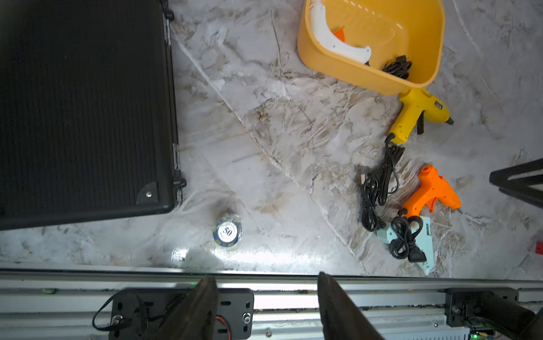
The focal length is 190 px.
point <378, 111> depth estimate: 36.8 cm
